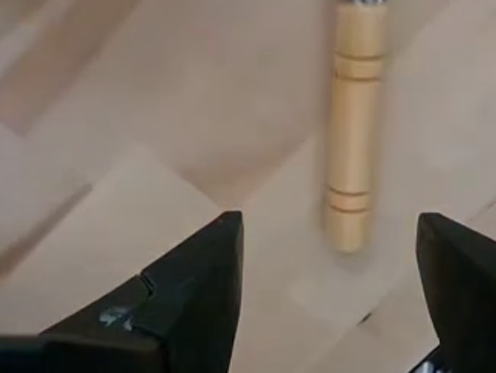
Question: Before grasping the pale wooden handle seen at x=350, y=103, what lateral and vertical alignment move is needed?
Answer: That's 1.3 cm to the right and 1.3 cm up.

